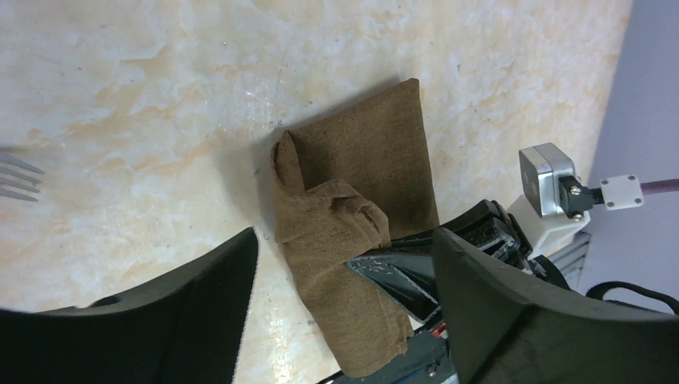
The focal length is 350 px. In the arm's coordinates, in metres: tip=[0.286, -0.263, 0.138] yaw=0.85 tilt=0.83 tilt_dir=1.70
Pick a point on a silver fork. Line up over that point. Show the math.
Silver fork: pixel (10, 160)
Going straight down, the gripper lands at: (244, 179)
Error right in the image ~ -0.118 m
Error up in the image ~ 0.027 m
Image right, in the arm's axes = (cos(yaw), sin(yaw)) = (cos(0.85), sin(0.85)) = (0.660, 0.751)
Image up, in the arm's axes = (-sin(yaw), cos(yaw)) = (-0.751, 0.660)
Move = error right * image right + error up * image up = -0.118 * (0.660, 0.751) + 0.027 * (-0.751, 0.660) = (-0.098, -0.071) m
Target = tip + move = (0.286, -0.263) + (-0.098, -0.071) = (0.188, -0.334) m
Length of the move = sqrt((-0.098)**2 + (-0.071)**2) = 0.121 m
Lined up to begin with (within 0.02 m)? 0.121 >= 0.02, so no
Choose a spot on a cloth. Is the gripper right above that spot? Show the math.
Cloth: pixel (355, 202)
Going straight down, the gripper lands at: (244, 179)
Error right in the image ~ 0.062 m
Error up in the image ~ -0.016 m
Image right, in the arm's axes = (cos(yaw), sin(yaw)) = (cos(0.85), sin(0.85)) = (0.660, 0.751)
Image up, in the arm's axes = (-sin(yaw), cos(yaw)) = (-0.751, 0.660)
Move = error right * image right + error up * image up = 0.062 * (0.660, 0.751) + (-0.016) * (-0.751, 0.660) = (0.053, 0.036) m
Target = tip + move = (0.286, -0.263) + (0.053, 0.036) = (0.339, -0.227) m
Length of the move = sqrt(0.053**2 + 0.036**2) = 0.064 m
Lined up (within 0.02 m)? 0.064 >= 0.02, so no
